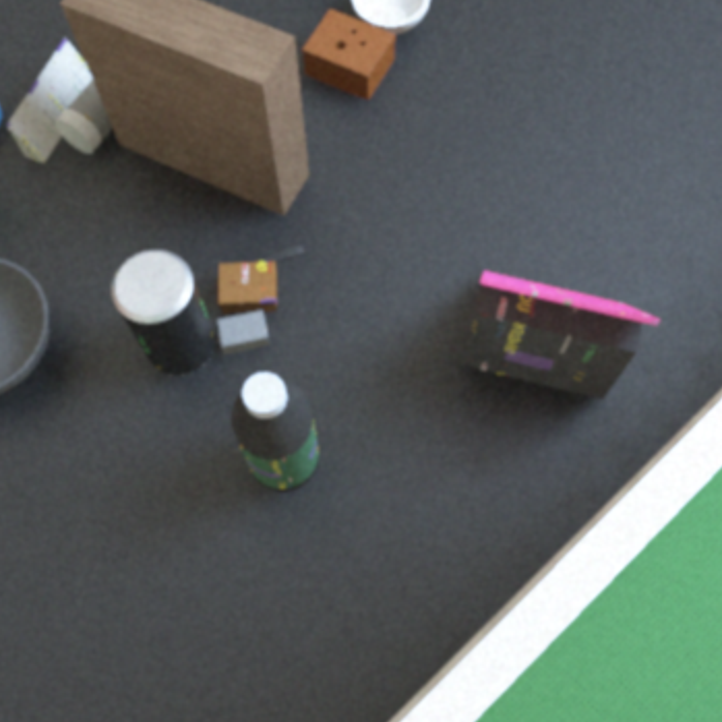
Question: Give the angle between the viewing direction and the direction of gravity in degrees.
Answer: 23°

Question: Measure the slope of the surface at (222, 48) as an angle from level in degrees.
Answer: 0°

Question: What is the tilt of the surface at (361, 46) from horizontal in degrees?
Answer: 0°

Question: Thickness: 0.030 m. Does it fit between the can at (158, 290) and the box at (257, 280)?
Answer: no

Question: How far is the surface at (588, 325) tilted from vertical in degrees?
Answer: 90°

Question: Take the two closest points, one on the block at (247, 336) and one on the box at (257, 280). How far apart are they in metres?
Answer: 0.007 m

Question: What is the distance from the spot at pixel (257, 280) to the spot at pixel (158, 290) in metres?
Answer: 0.134 m

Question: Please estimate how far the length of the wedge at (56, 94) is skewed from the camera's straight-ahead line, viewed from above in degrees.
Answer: 24°

